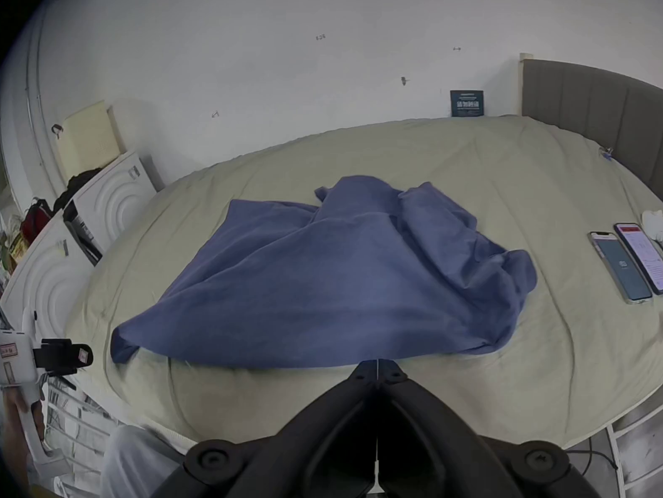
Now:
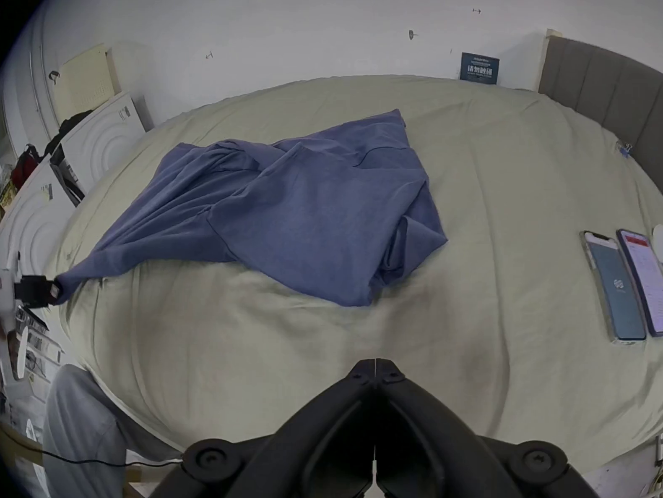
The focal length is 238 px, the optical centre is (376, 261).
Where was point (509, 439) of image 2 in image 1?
[585, 375]
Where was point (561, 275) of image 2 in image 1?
[583, 266]
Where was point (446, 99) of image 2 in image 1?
[455, 141]
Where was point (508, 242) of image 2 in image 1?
[543, 252]
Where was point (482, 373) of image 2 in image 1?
[555, 337]
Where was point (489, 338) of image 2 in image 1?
[552, 315]
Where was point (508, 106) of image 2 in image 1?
[505, 138]
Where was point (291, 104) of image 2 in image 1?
[319, 159]
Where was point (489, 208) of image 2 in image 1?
[523, 230]
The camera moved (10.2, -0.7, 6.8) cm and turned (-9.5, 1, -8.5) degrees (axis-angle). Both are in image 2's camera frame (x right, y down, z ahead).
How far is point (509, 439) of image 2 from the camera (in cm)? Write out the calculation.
In image 1: (585, 375)
Lens distortion: too large to triangulate
Depth: about 11.9 cm
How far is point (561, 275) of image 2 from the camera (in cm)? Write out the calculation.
In image 1: (583, 266)
Lens distortion: too large to triangulate
Depth: about 19.5 cm
